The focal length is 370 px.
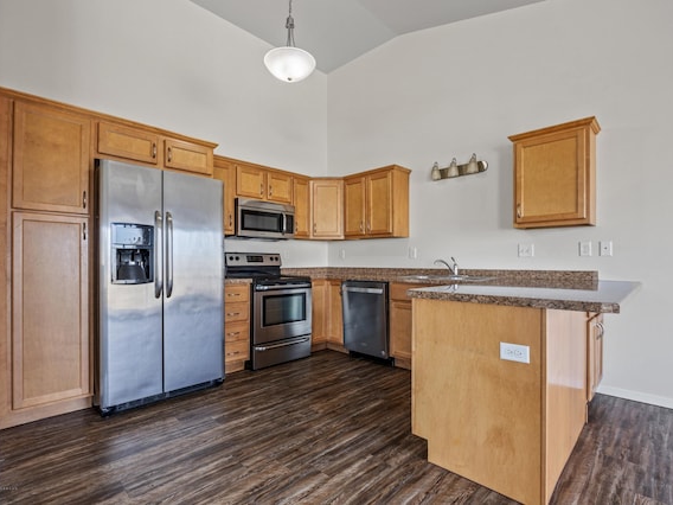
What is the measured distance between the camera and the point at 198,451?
209 cm

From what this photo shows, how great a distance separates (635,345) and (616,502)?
1675 mm

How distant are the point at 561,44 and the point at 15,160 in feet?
14.2

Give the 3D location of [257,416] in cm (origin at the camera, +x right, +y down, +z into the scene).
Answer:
(-55, 115, 255)

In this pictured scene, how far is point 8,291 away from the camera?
91.4 inches

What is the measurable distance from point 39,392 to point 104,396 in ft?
1.35

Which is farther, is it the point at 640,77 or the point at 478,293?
the point at 640,77

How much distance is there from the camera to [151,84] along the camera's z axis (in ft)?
11.5

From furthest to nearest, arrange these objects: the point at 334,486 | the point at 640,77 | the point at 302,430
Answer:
the point at 640,77 → the point at 302,430 → the point at 334,486

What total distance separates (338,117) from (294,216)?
5.55 feet

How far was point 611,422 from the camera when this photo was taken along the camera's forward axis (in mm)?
2514

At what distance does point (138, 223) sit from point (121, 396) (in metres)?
1.25

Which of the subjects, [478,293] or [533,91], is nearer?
[478,293]

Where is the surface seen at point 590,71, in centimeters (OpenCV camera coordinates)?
(210, -149, 309)

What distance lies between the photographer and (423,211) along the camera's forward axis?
13.7 ft

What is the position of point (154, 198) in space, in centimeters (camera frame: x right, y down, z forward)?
(-140, -41, 278)

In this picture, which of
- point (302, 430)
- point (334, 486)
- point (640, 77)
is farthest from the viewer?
point (640, 77)

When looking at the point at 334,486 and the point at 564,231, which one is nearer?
the point at 334,486

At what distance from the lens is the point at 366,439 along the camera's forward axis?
2250 millimetres

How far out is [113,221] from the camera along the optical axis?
2586mm

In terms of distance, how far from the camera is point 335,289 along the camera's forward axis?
14.5 feet

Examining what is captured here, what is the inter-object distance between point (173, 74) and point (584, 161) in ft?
12.5

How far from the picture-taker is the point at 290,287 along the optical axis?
3.88 m
